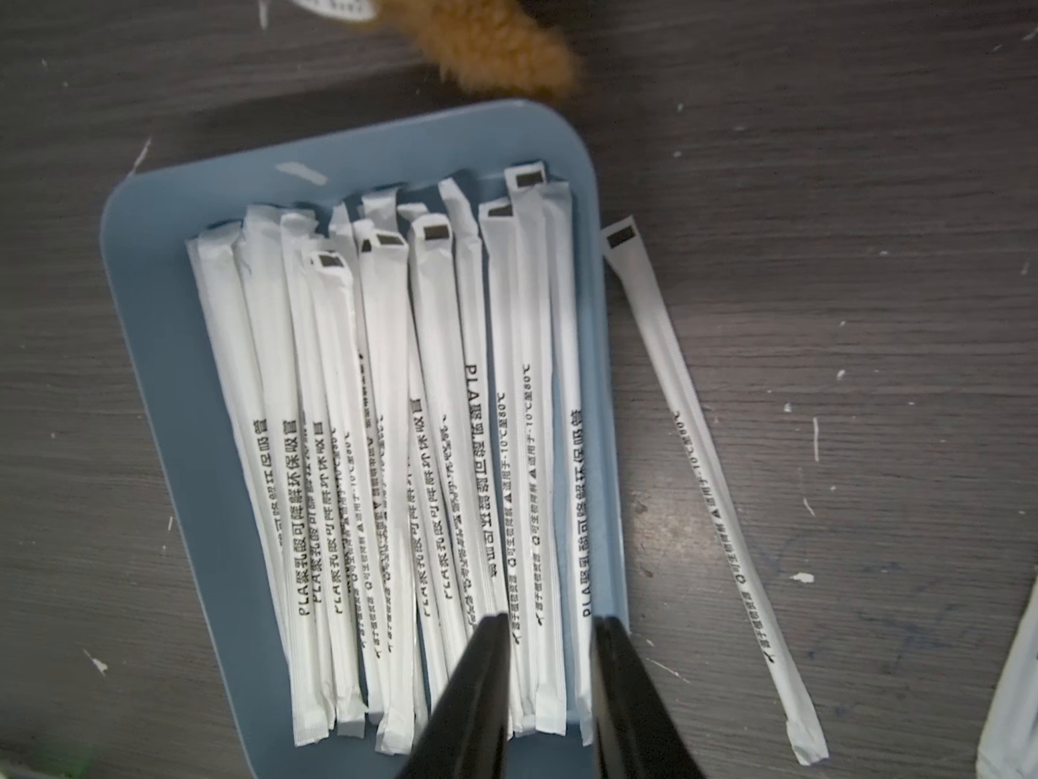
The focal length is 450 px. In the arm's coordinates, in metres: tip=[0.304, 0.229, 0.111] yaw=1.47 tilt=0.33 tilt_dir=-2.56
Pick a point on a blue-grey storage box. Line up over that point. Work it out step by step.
Blue-grey storage box: at (468, 142)
Spot straight below the gripper: (614, 469)
Offset right in the picture ≈ -0.049 m
Offset up in the picture ≈ 0.111 m
Picture right, in the arm's axes = (cos(yaw), sin(yaw)) = (cos(1.47), sin(1.47)) = (0.101, 0.995)
Picture up, in the arm's axes = (-sin(yaw), cos(yaw)) = (-0.995, 0.101)
Move = offset right × picture right + offset up × picture up = -0.049 × (0.101, 0.995) + 0.111 × (-0.995, 0.101) = (-0.115, -0.038) m
Target = tip + move = (0.304, 0.229) + (-0.115, -0.038) = (0.189, 0.191) m
Length of the move = √((-0.115)² + (-0.038)²) = 0.121 m
Lined up before moving (within 0.02 m)? 0.121 ≥ 0.02, so no
